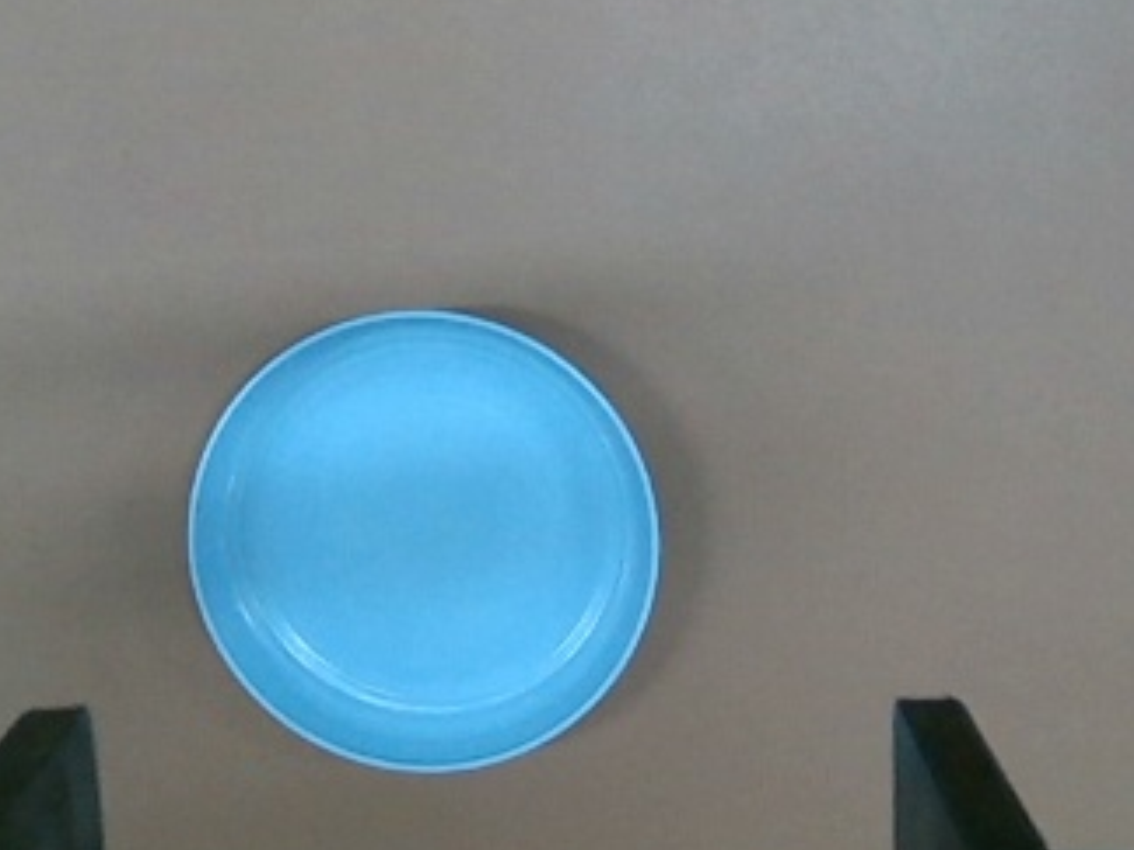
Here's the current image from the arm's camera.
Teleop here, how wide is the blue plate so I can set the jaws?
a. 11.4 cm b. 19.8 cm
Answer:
b.
